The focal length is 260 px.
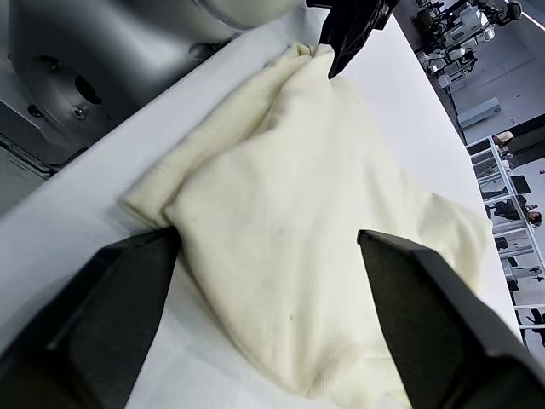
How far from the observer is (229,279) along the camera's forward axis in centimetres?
9.4

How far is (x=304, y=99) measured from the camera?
0.534 feet

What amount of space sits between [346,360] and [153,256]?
0.097 meters

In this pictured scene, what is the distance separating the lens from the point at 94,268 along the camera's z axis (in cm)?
6.1

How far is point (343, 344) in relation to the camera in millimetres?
124

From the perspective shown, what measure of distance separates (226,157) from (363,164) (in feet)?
0.443

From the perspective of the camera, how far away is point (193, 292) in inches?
3.63

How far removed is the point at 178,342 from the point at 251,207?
5.5cm

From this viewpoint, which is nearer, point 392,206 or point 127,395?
point 127,395

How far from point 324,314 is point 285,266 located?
31 mm

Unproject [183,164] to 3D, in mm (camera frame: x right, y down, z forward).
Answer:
(-34, -21, 100)

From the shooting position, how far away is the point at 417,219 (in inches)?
9.84

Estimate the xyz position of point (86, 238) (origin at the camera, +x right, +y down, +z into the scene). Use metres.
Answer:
(-0.056, 0.006, 0.079)

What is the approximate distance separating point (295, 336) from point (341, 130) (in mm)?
149

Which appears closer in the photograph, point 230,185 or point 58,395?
point 58,395

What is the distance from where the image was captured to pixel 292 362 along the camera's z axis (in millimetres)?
103

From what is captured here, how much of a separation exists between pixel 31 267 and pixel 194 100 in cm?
9.0

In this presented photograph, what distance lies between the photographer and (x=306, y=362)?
10.7 cm

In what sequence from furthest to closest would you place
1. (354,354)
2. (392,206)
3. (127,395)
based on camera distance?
(392,206)
(354,354)
(127,395)

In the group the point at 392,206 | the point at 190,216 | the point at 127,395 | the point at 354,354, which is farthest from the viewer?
the point at 392,206

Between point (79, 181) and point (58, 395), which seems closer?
point (58, 395)

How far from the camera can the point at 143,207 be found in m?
0.087

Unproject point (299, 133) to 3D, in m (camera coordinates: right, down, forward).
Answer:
(0.016, -0.049, 0.148)
